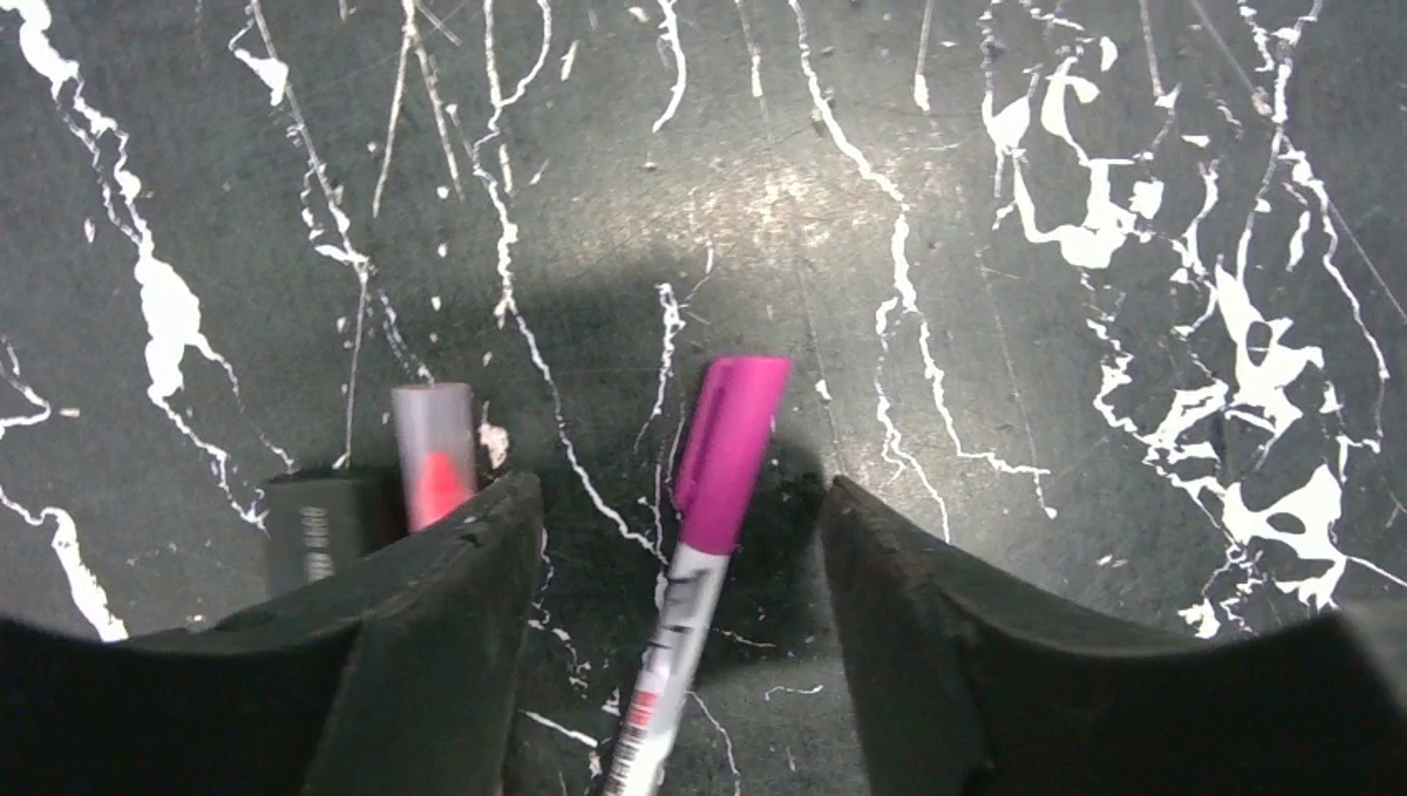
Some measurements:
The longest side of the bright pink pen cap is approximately 4 centimeters.
